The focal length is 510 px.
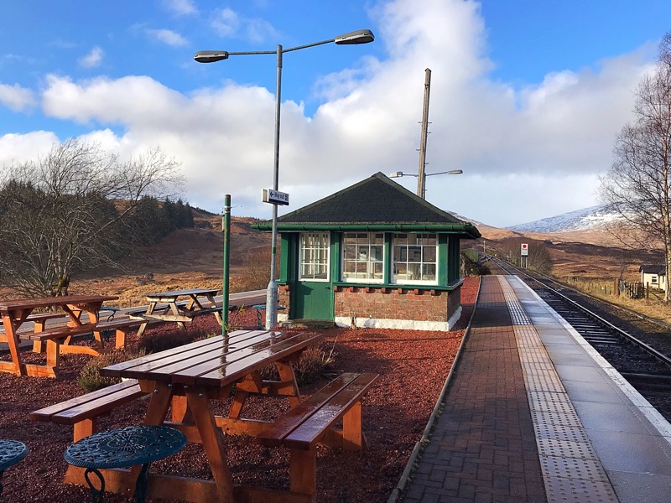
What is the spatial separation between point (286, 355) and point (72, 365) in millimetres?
4783

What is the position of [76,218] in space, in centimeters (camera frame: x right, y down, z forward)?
(-784, -100, 1555)

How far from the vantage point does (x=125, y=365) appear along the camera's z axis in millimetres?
3576

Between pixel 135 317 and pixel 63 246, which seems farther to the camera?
pixel 63 246

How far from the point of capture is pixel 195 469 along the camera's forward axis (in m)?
4.01

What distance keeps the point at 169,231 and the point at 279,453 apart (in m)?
70.4

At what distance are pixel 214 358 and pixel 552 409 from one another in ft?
13.2

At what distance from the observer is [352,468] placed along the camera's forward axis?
13.3 ft

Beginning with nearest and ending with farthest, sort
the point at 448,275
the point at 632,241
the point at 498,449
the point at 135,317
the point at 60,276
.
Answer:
1. the point at 498,449
2. the point at 135,317
3. the point at 448,275
4. the point at 60,276
5. the point at 632,241

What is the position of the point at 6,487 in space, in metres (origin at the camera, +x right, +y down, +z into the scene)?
(-2.36, 1.69, 3.68)

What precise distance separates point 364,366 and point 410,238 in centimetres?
458

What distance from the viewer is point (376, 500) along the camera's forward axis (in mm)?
3559

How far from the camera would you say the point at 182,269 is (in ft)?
165

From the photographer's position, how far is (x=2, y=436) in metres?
4.74

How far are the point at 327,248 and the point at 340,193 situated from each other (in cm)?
167

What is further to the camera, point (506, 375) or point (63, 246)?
point (63, 246)

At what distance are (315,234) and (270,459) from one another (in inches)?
334

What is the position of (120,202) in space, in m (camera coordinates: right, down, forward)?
(-7.26, -1.65, 17.31)

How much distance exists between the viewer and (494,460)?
428cm

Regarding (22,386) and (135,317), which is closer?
(22,386)

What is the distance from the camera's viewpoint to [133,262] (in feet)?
68.5

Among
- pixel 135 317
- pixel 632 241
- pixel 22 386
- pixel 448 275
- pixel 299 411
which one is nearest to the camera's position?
pixel 299 411

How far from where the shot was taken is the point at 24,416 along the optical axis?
5312mm
